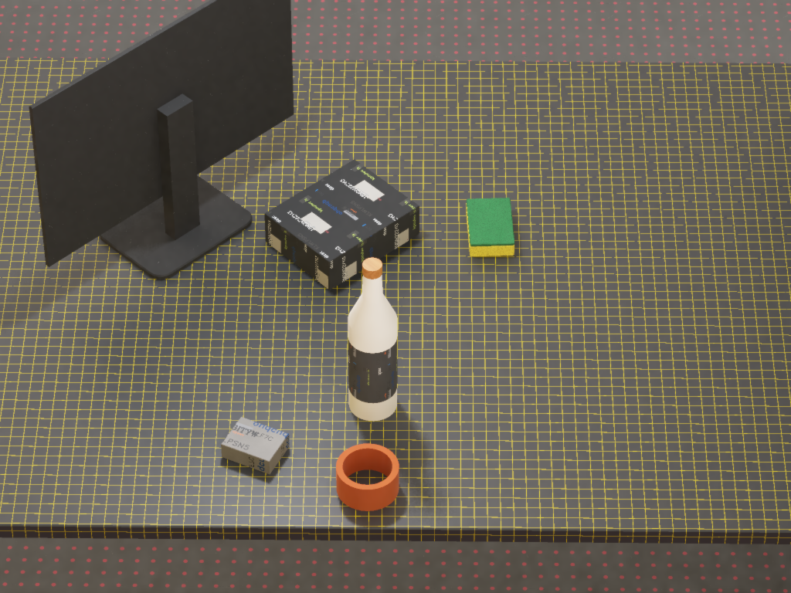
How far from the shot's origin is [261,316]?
494.2 centimetres

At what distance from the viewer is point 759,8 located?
686.5 centimetres

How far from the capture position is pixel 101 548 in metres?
5.692

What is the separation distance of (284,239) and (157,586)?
2.991ft

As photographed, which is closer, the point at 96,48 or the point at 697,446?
the point at 697,446

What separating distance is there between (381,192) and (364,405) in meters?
0.464

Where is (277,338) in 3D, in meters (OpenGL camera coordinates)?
(-0.190, -0.068, -4.904)

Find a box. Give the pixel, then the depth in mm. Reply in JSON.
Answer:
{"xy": [341, 224], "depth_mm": 5006}

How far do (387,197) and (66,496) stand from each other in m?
0.787

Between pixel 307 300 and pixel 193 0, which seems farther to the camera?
pixel 193 0

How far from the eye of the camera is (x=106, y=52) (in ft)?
22.138

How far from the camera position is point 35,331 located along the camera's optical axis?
16.126 ft

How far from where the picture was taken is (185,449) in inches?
186.08

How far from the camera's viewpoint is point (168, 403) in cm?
479.9

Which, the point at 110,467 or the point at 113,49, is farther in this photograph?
the point at 113,49

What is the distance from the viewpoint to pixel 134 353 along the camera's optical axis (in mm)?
4880

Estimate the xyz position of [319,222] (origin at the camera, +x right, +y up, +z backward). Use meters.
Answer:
(-0.125, 0.121, -5.009)

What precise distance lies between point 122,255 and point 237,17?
0.448 metres
